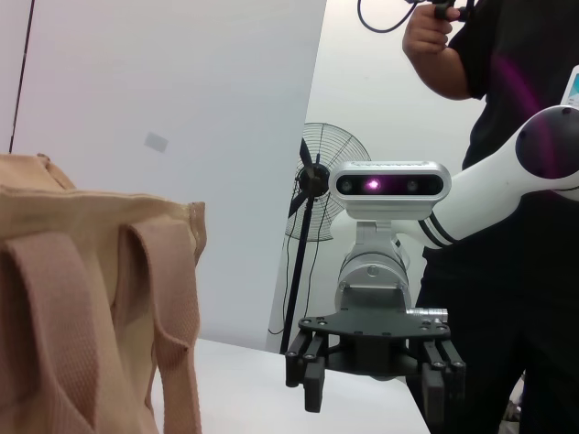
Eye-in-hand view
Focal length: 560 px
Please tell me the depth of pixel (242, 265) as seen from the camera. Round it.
81 cm.
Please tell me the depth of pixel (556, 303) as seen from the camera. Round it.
79 cm.
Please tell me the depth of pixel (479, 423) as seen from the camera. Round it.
88 cm.
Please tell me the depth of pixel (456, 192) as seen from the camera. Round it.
56 cm.
